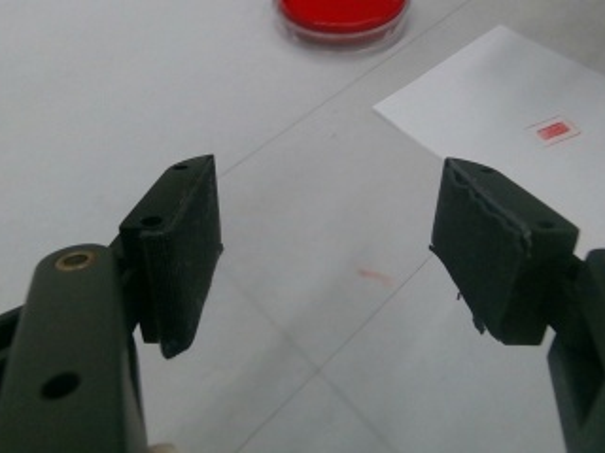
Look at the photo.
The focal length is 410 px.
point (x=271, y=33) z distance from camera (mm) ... 244
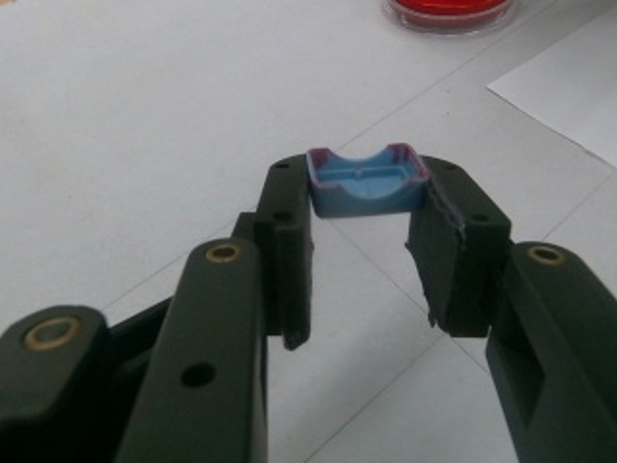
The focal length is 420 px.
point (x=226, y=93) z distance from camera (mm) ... 231
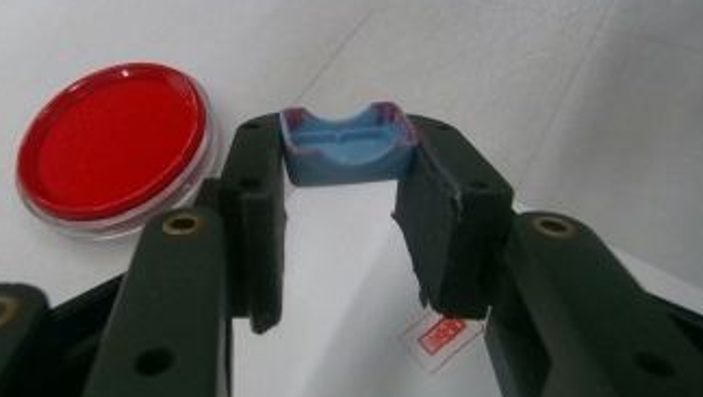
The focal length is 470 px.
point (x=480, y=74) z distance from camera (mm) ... 196
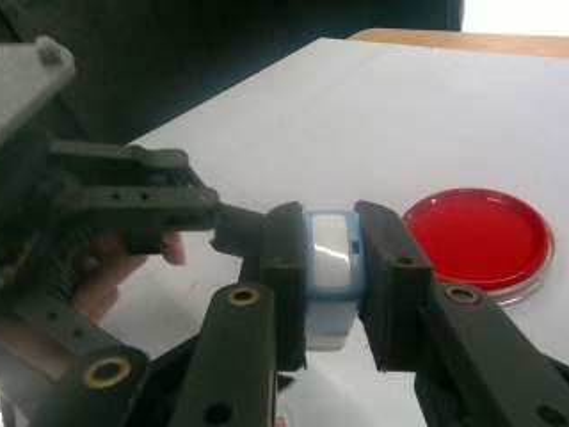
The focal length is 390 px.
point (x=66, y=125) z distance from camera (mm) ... 1094
